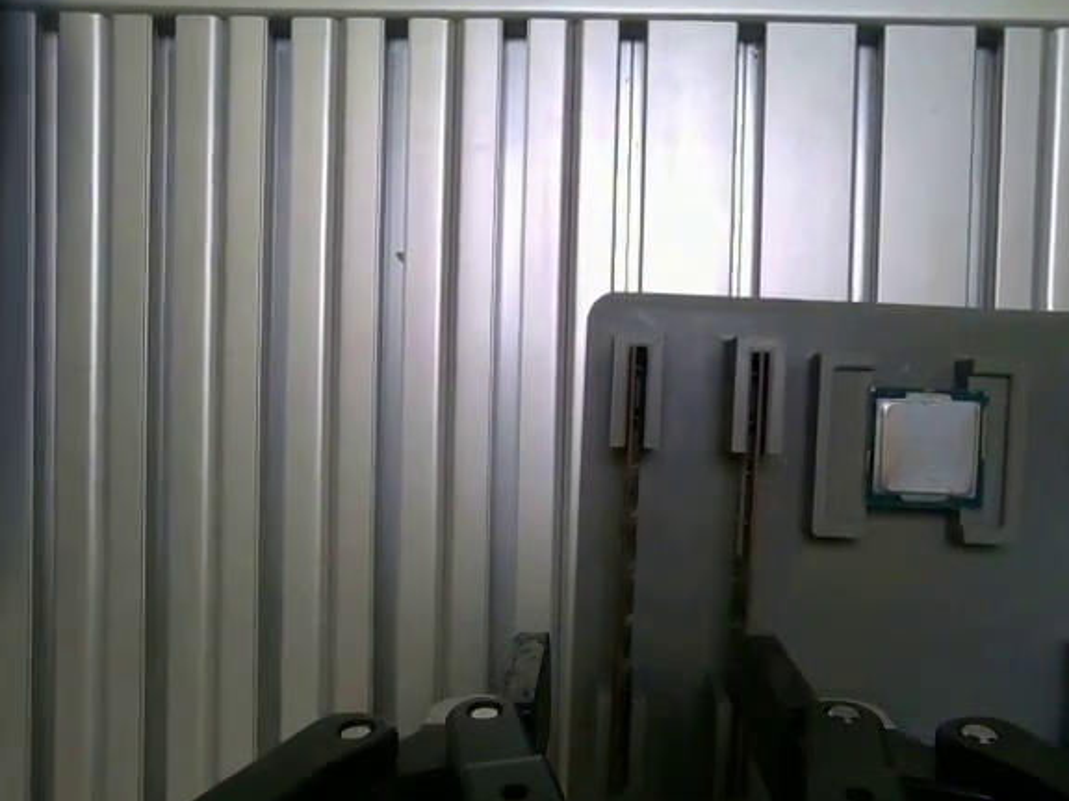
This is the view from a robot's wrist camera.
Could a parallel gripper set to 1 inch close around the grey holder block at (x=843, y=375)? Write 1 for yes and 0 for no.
1
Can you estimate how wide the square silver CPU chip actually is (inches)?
1.3
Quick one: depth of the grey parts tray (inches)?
9.3
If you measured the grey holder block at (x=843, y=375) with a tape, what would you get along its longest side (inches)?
2.2
